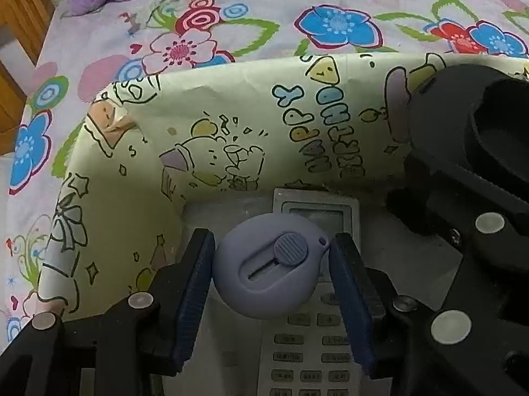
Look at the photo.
- I'm curious how wide the small rounded lavender gadget seen at (269, 259) is.
- It's about 1.5 in across.
- Depth reading at the small rounded lavender gadget seen at (269, 259)?
- About 4.5 in from the camera.
